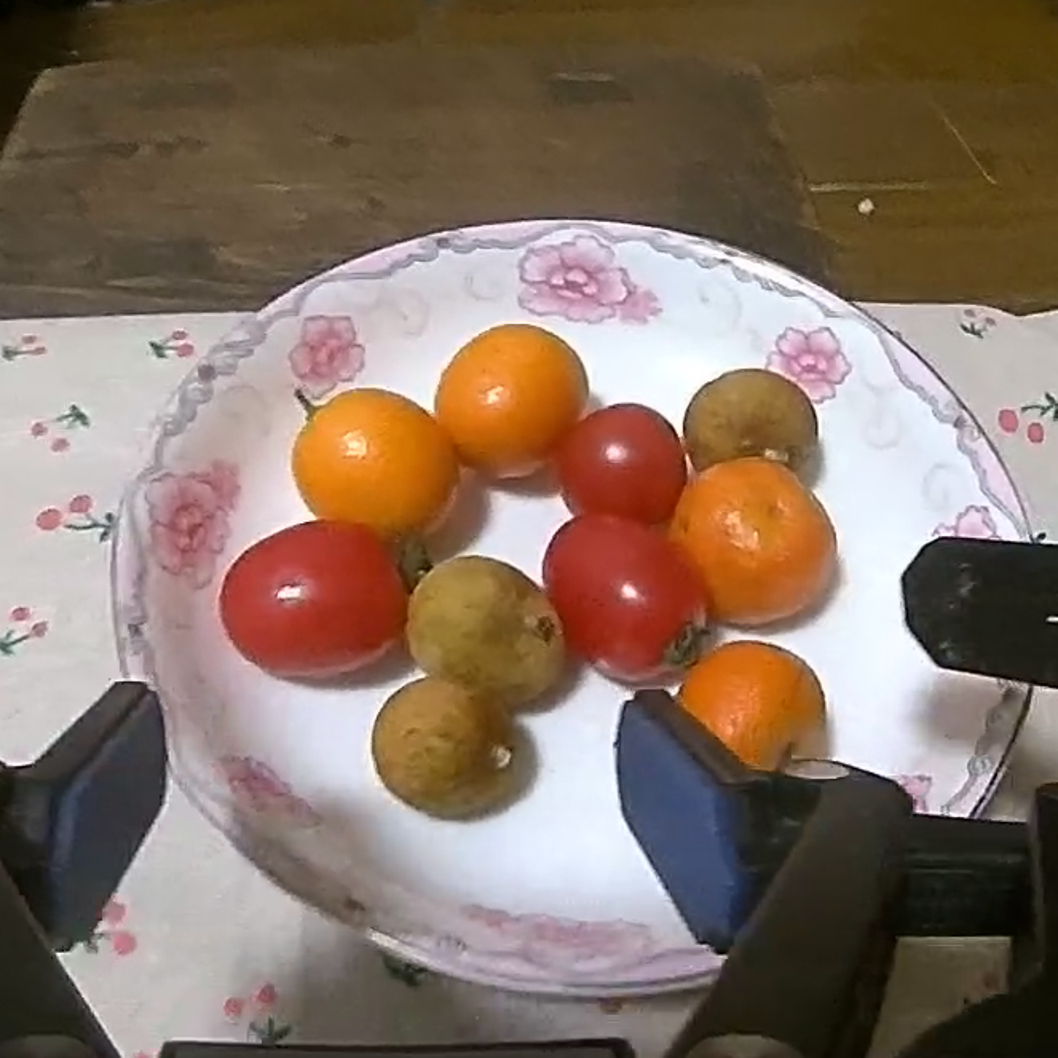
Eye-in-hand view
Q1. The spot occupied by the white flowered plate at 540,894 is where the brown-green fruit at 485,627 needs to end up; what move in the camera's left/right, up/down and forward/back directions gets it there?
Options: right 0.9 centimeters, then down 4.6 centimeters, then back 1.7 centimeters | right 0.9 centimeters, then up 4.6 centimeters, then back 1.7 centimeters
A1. right 0.9 centimeters, then down 4.6 centimeters, then back 1.7 centimeters

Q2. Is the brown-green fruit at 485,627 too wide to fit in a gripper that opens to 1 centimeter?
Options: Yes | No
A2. Yes

